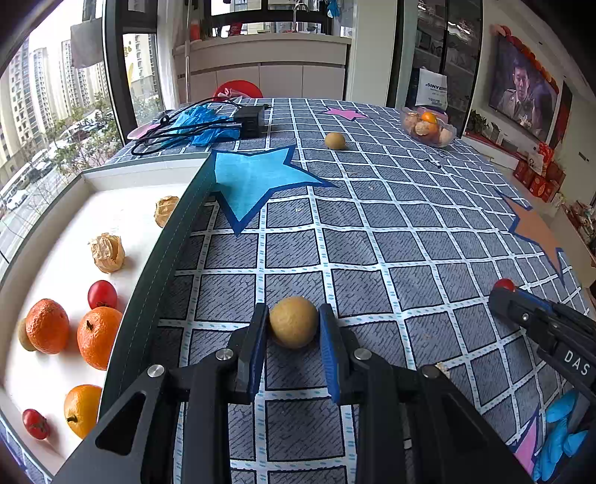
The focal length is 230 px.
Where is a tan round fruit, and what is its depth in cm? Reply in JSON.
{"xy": [294, 316], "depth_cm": 10.5}
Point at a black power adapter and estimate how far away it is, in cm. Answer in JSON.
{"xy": [251, 116], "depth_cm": 28.0}
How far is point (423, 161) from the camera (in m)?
0.28
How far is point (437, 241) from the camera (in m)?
0.17
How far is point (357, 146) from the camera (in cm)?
29.3
